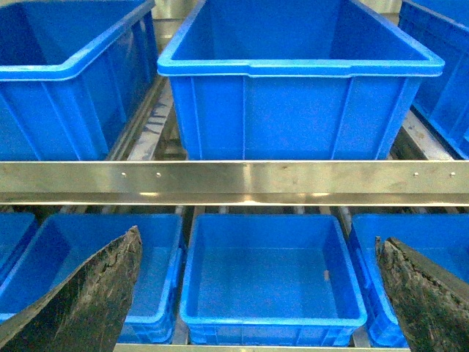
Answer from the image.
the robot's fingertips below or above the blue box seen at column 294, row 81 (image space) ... below
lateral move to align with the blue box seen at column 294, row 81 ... 2.6 inches to the right
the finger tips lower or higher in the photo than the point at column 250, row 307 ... higher
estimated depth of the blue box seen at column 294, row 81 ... 14.7 inches
